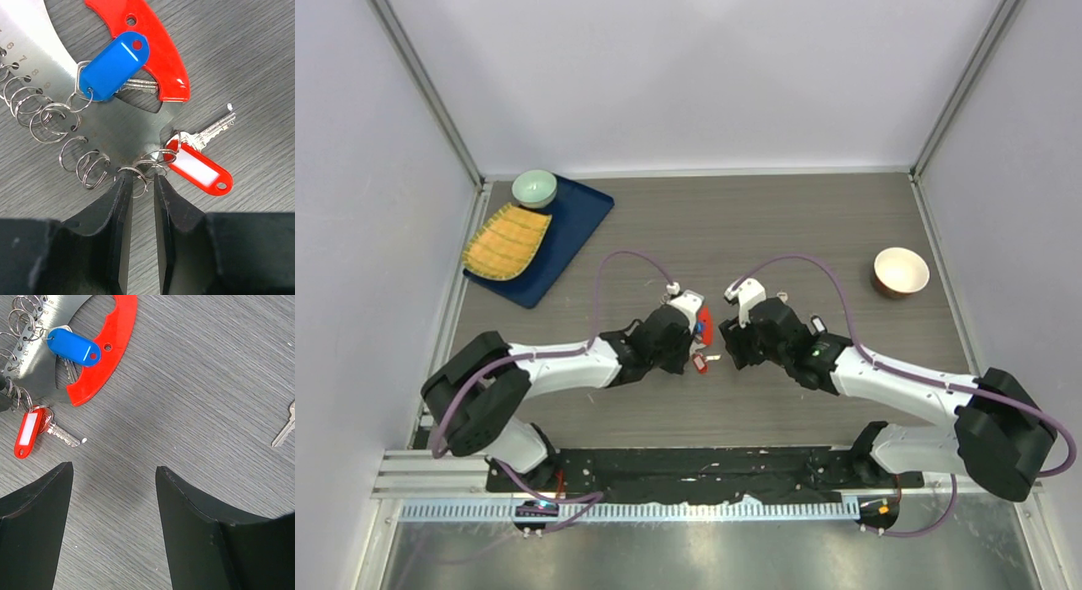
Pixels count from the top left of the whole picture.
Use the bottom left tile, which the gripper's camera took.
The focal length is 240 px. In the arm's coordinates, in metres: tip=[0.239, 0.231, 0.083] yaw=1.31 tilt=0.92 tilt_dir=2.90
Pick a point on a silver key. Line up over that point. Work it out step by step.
Silver key: at (294, 417)
Going straight down, the gripper lands at: (115, 466)
Error right in the picture ≈ 0.162 m
Error up in the picture ≈ 0.044 m
Picture right, in the arm's axes = (cos(yaw), sin(yaw)) = (cos(1.31), sin(1.31)) = (0.258, 0.966)
Picture up, in the arm's axes = (-sin(yaw), cos(yaw)) = (-0.966, 0.258)
Move = error right × picture right + error up × picture up = 0.162 × (0.258, 0.966) + 0.044 × (-0.966, 0.258) = (-0.001, 0.168) m
Goal = tip + move = (0.239, 0.231) + (-0.001, 0.168) = (0.238, 0.399) m
Length of the move = √((-0.001)² + 0.168²) = 0.168 m
Lined up already (within 0.02 m)? 0.168 ≥ 0.02, so no
